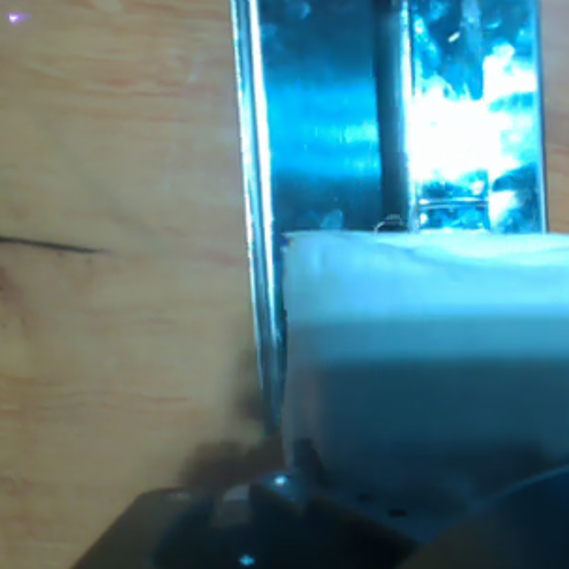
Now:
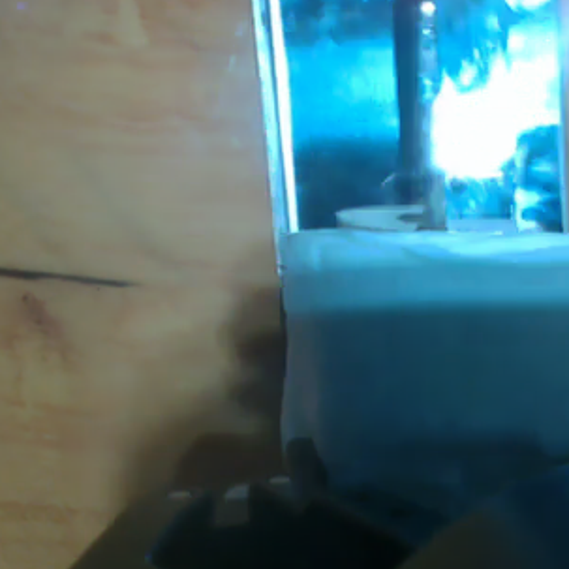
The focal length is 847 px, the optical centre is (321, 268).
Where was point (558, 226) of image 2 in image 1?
[535, 205]
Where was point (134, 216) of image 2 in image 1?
[102, 181]
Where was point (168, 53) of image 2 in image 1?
[140, 17]
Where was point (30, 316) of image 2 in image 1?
out of view
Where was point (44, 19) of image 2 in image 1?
out of view
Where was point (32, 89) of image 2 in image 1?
[3, 51]
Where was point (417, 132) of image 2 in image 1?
[391, 98]
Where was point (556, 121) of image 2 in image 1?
[532, 89]
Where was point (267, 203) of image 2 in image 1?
[238, 170]
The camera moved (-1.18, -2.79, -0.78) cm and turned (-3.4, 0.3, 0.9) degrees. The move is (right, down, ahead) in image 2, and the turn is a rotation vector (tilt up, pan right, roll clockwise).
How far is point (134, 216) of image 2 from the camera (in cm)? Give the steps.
Match in image 1: (102, 181)
Lens distortion: small
With the camera's turn undone = (102, 181) rotated by (3.4, -0.3, -0.9) degrees = (94, 133)
Shift in y = 133 - 216 = -83 px
Pixels from centre = 133 - 268 = -135 px
Depth = (focal length * move down - pixels from centre * move ahead) / shift = (847 * (-2.79) - (-135) * (-0.78)) / (-83) = (-2363.13 - 105.3) / (-83) = -2468.43 / (-83) = 29.7 cm
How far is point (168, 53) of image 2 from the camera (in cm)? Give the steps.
Match in image 1: (140, 17)
Lens distortion: small
With the camera's turn undone = (140, 17) rotated by (3.4, -0.3, -0.9) degrees = (127, -36)
Shift in y = -36 - 53 = -89 px
Pixels from centre = -36 - 268 = -304 px
Depth = (focal length * move down - pixels from centre * move ahead) / shift = (847 * (-2.79) - (-304) * (-0.78)) / (-89) = (-2363.13 - 237.12) / (-89) = -2600.25 / (-89) = 29.2 cm
